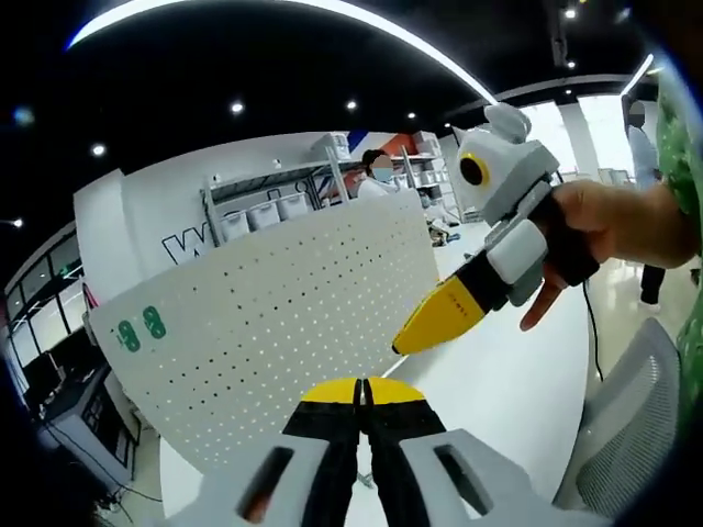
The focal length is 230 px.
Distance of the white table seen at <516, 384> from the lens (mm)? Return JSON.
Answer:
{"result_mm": 309}
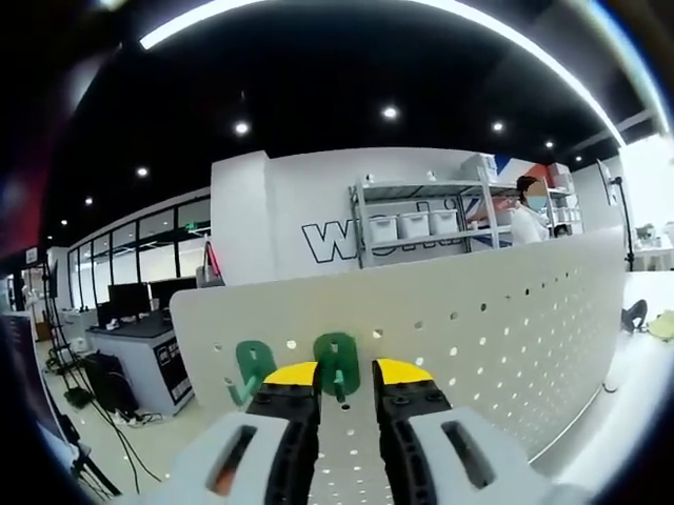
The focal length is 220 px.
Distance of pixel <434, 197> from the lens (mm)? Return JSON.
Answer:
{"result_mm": 2619}
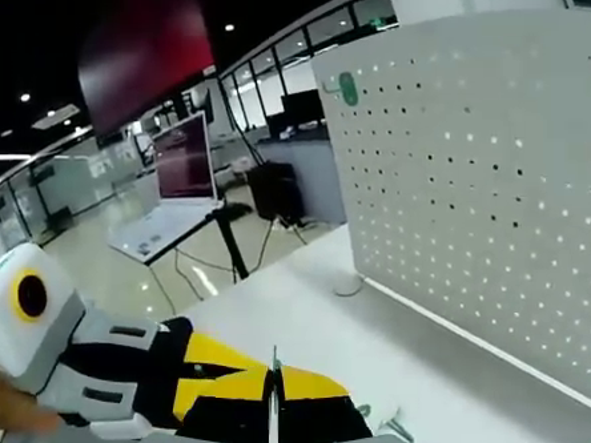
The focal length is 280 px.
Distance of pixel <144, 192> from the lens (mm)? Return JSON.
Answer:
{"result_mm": 3564}
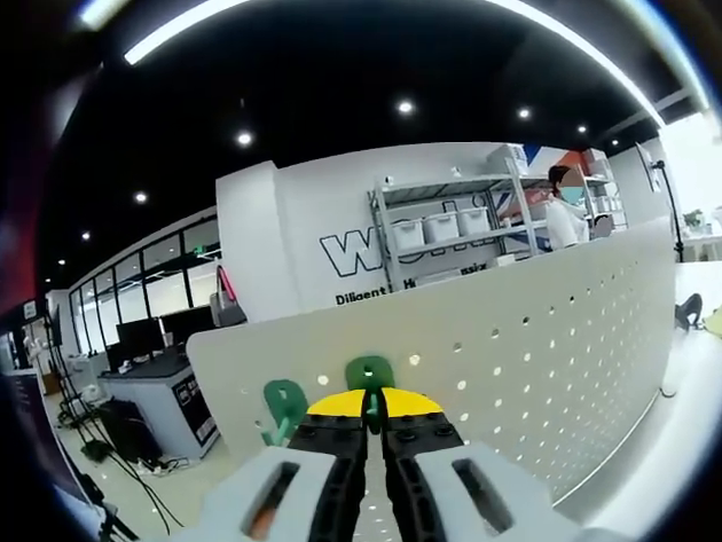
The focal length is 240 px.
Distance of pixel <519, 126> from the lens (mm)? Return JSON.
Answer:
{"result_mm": 2546}
